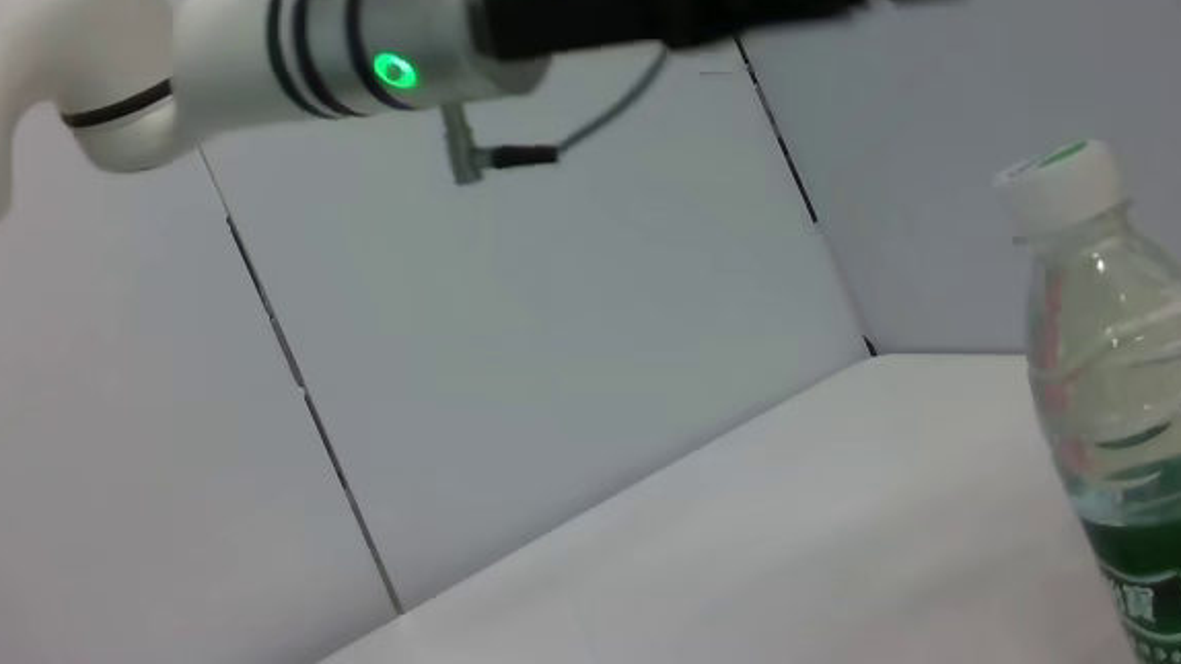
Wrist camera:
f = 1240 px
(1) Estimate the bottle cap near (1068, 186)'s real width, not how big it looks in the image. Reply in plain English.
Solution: Measured across, the bottle cap near (1068, 186) comes to 19mm.
